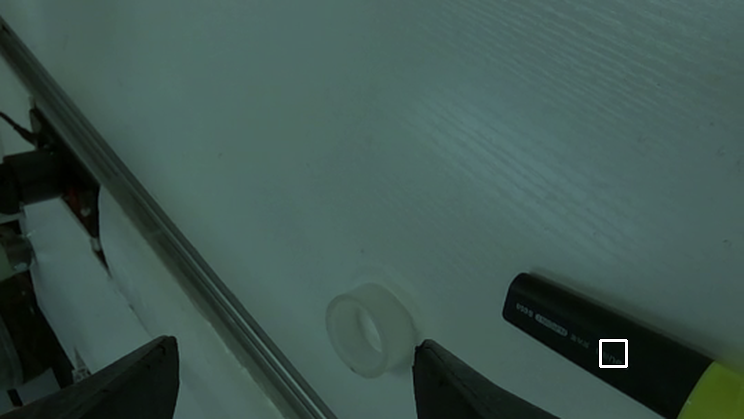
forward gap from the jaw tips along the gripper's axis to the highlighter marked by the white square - 1.0in
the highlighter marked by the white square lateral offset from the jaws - 4.5in right
